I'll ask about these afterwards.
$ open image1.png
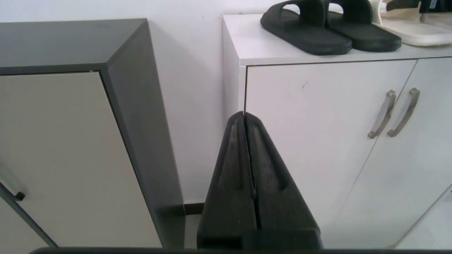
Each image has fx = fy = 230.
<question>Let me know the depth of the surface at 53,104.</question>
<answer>~34.3cm</answer>
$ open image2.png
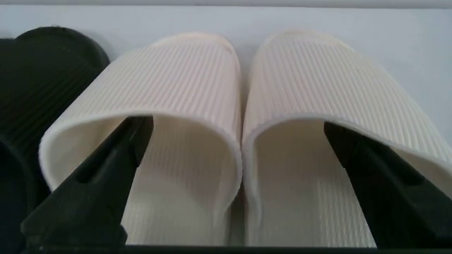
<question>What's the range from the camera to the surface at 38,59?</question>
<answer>~15.8cm</answer>
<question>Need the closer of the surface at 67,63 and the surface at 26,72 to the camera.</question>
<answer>the surface at 26,72</answer>
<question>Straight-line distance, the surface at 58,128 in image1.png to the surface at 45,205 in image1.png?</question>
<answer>~22.2cm</answer>
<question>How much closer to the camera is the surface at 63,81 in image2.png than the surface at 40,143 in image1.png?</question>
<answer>22.8cm</answer>
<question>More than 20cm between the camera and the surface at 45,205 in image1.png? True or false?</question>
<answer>true</answer>
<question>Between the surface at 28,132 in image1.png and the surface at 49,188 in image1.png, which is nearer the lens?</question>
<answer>the surface at 28,132 in image1.png</answer>
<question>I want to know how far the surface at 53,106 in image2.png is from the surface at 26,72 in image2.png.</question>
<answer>~3.0cm</answer>
